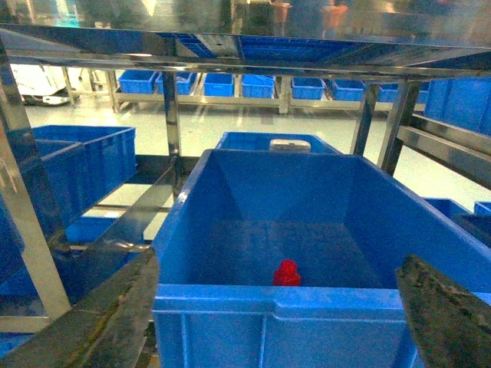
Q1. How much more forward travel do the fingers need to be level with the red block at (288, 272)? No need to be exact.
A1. Approximately 11 inches.

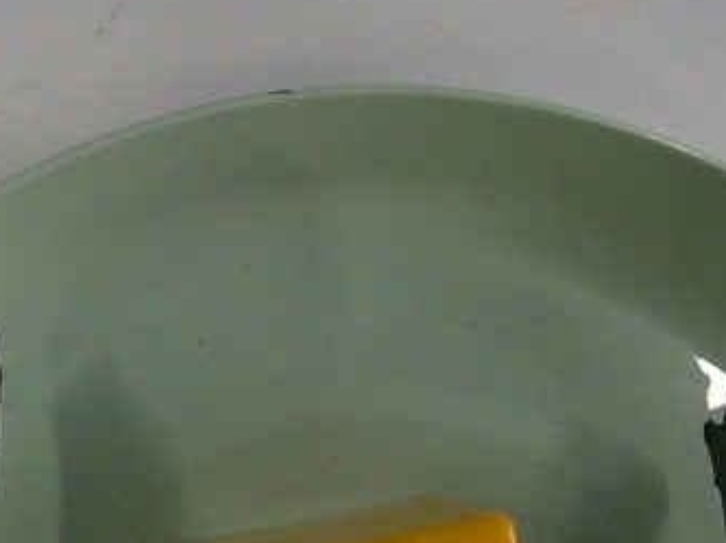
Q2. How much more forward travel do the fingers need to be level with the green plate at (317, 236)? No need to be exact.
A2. Approximately 1 inch.

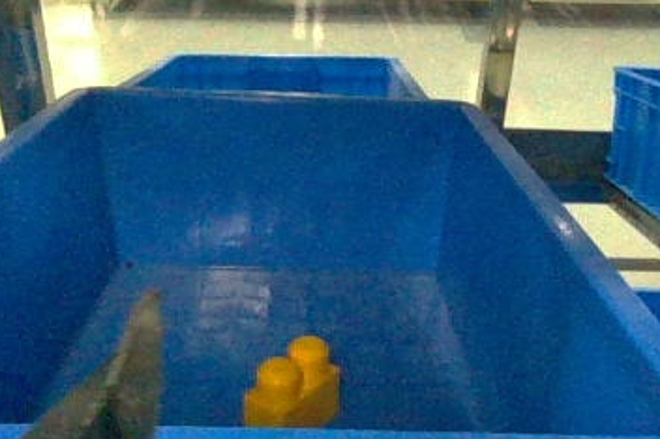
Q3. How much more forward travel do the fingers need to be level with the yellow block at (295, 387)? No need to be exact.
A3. Approximately 11 inches.

